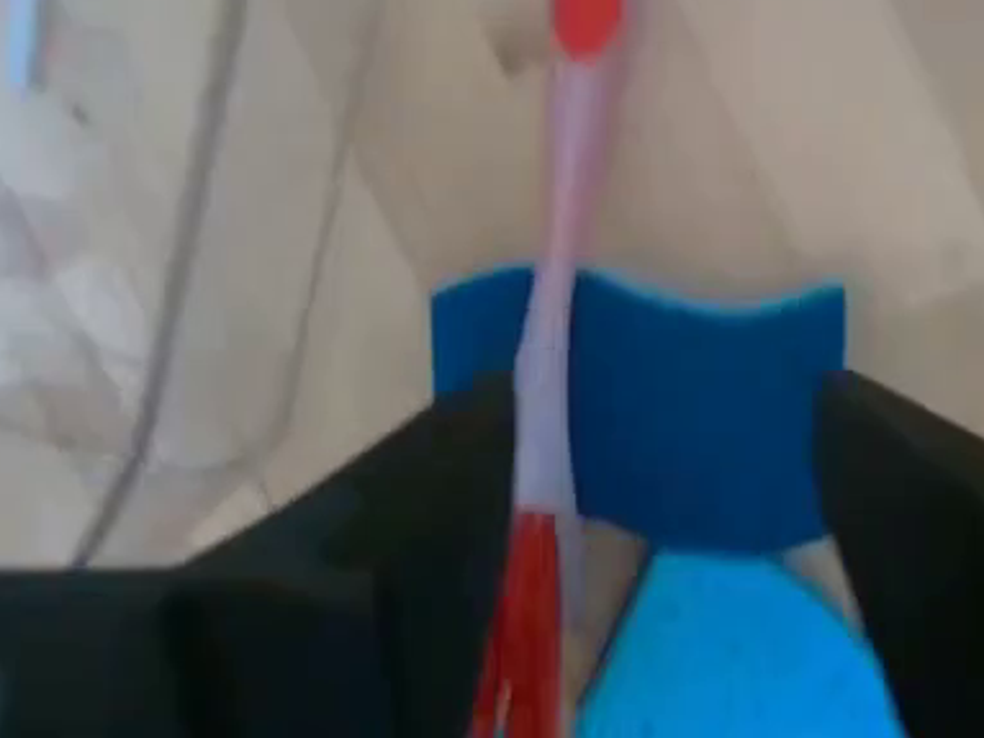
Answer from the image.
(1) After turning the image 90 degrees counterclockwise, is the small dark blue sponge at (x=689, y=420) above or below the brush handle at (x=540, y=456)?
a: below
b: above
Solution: b
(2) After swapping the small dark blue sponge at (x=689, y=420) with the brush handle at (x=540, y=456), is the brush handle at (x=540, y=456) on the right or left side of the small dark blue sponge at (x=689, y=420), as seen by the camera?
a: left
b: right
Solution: b
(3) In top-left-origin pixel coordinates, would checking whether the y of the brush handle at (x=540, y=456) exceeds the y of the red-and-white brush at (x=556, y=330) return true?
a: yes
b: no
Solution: a
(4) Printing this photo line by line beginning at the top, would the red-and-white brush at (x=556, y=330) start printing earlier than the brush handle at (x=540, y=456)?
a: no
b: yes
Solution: b
